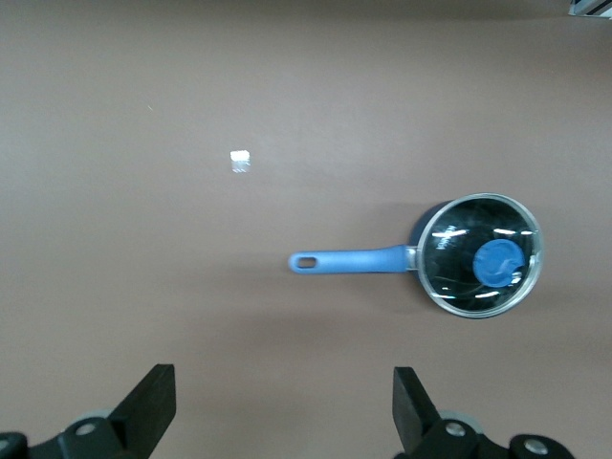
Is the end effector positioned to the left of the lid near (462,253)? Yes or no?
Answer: yes
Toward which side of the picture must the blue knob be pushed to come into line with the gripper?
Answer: left
